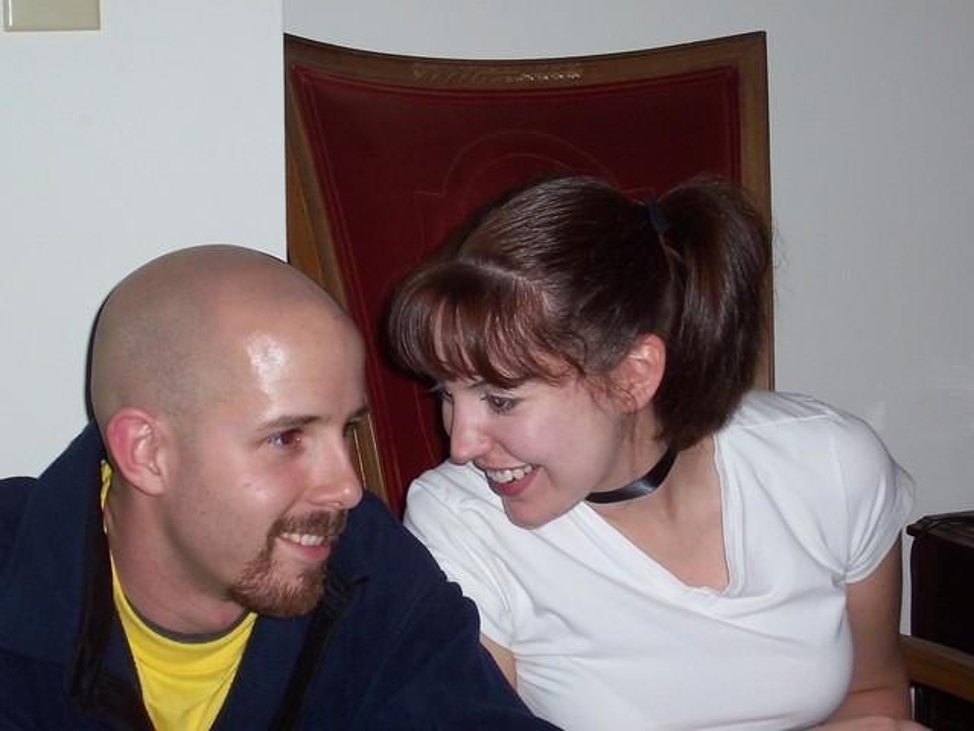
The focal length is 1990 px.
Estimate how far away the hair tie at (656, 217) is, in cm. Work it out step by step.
Endpoints: (650, 200), (663, 234)
True span ~ 2.8 cm
Apparent span = sqrt((663 - 650)**2 + (234 - 200)**2) = 36 px
Depth = focal length * true span / apparent span = 1990 * 2.8 / 36 = 154.8 cm
